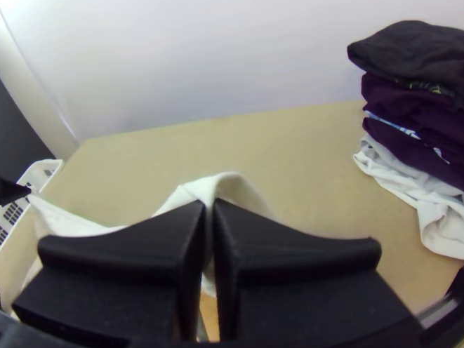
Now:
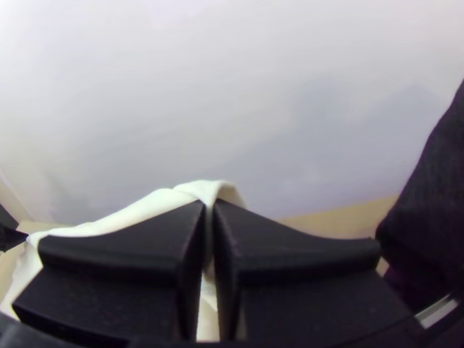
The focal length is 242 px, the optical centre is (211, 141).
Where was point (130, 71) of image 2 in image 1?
[223, 13]
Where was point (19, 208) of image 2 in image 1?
[78, 138]
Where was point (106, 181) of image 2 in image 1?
[185, 96]
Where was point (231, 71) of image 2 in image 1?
[289, 19]
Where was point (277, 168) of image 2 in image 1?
[315, 86]
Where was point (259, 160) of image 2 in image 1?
[303, 79]
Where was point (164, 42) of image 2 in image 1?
out of view
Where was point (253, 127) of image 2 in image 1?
[300, 55]
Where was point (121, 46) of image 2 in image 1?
out of view
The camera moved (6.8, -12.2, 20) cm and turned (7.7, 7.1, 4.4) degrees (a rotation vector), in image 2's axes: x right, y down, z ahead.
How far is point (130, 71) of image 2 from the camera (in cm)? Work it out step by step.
In image 1: (223, 13)
Lens distortion: too large to triangulate
Estimated depth ≈ 34.7 cm
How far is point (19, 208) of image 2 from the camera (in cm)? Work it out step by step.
In image 1: (78, 138)
Lens distortion: too large to triangulate
Estimated depth ≈ 82.5 cm
